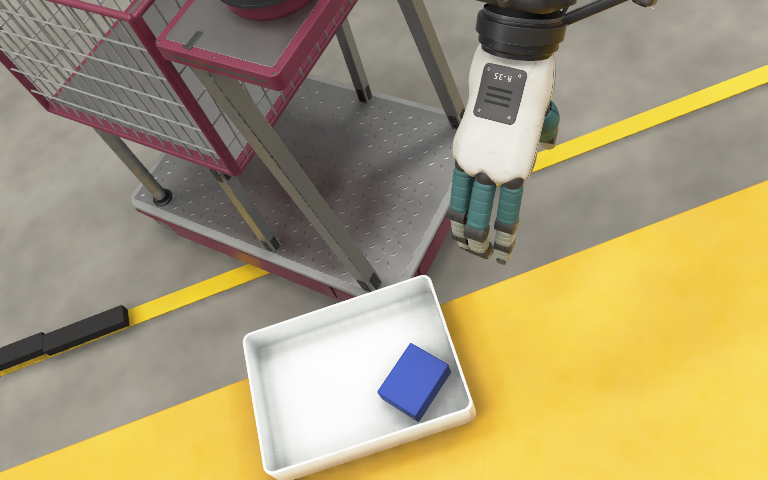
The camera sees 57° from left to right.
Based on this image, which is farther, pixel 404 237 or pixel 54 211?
pixel 54 211

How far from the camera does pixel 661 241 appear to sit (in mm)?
786

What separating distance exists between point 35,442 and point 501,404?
55.12 inches

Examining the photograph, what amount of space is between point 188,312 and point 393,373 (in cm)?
116.5

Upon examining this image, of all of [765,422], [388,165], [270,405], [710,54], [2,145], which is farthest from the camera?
[2,145]

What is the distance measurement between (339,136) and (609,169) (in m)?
0.68

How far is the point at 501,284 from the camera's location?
799 mm

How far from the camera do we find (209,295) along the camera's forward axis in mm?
1794

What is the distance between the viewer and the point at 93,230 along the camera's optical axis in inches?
78.34

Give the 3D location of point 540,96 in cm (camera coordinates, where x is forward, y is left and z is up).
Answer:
(51.6, -11.5, 10.5)

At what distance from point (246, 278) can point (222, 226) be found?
6.31 inches

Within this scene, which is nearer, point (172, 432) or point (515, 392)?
point (515, 392)

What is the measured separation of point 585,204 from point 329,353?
109.1 cm

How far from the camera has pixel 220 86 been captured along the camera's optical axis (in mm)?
1044

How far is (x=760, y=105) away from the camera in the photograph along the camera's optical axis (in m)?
1.75

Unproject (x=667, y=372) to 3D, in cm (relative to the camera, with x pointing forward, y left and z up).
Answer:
(71.4, -28.8, -13.5)

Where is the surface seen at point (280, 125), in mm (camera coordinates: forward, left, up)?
(1839, 271, 300)

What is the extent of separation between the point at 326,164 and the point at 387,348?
40.08 inches

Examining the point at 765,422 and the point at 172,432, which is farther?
the point at 172,432

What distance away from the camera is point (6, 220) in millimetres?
2077

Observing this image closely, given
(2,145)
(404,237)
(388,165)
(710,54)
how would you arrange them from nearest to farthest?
1. (404,237)
2. (388,165)
3. (710,54)
4. (2,145)

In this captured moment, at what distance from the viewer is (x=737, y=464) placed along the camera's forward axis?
25.98 inches

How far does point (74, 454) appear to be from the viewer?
31.60 inches
